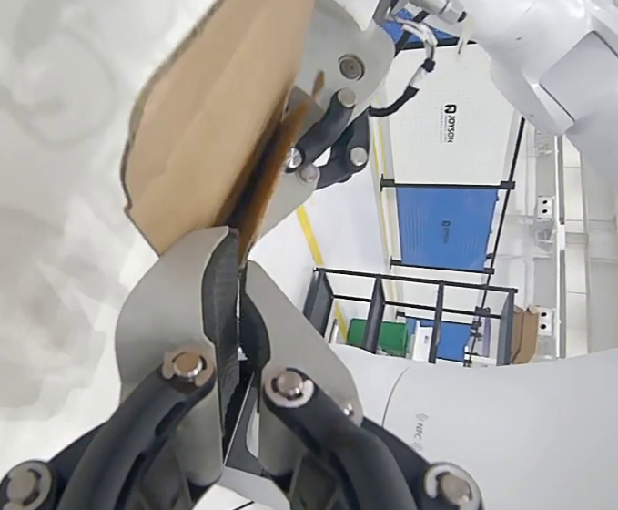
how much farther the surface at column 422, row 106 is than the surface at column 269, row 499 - 3.03 meters
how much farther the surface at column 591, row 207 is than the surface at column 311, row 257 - 2.53 meters
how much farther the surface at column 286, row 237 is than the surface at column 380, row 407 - 1.71 meters
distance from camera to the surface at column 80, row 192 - 0.25 meters
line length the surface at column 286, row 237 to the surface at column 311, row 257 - 0.44 meters
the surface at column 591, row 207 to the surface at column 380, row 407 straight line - 5.56 meters
